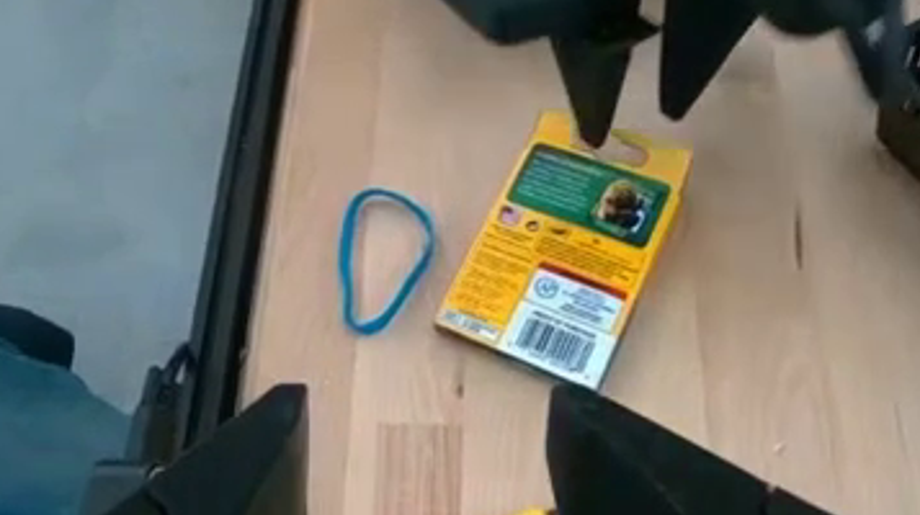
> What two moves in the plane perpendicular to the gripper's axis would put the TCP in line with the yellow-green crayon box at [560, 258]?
right 73 mm, down 60 mm
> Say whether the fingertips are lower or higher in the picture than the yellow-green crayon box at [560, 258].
lower
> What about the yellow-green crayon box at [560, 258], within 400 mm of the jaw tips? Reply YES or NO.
YES
